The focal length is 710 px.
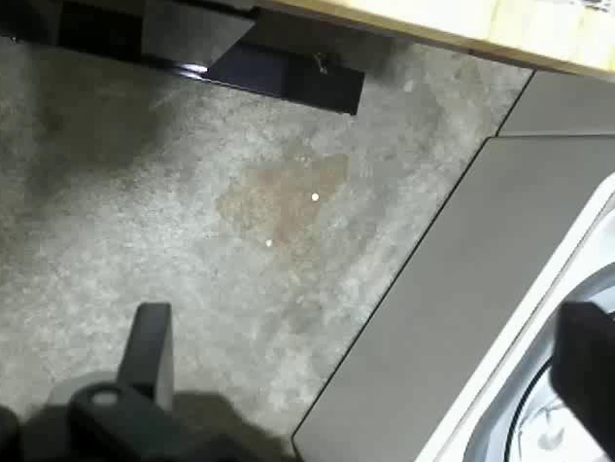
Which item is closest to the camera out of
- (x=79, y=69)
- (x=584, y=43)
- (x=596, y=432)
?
(x=596, y=432)

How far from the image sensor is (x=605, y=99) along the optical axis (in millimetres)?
1185

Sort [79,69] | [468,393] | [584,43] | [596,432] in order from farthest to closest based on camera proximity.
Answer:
[79,69], [468,393], [584,43], [596,432]

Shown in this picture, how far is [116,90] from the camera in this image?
1224 mm

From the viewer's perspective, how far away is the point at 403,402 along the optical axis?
1120 millimetres

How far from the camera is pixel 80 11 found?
45.89 inches

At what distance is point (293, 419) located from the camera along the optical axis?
137.7cm

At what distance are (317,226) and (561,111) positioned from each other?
0.46 metres

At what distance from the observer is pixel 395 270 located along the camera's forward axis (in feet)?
4.54

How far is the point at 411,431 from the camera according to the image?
1.06 meters

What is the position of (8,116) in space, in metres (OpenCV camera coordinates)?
(-0.517, -0.199, 1.189)

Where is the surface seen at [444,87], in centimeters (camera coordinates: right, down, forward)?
(24.8, -26.4, 135.1)

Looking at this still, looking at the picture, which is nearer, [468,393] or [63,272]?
[468,393]

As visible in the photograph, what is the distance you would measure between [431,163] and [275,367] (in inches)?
19.00

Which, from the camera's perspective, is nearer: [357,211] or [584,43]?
[584,43]

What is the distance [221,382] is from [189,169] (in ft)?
1.33

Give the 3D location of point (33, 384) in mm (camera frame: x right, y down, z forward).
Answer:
(-501, 281, 1255)

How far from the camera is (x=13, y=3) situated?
1.13m

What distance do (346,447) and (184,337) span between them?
1.161 feet

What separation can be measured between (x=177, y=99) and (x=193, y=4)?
54.2cm

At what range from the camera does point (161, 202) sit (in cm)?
126.6

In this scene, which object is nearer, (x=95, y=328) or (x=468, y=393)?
(x=468, y=393)

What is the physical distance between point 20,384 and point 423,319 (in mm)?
726
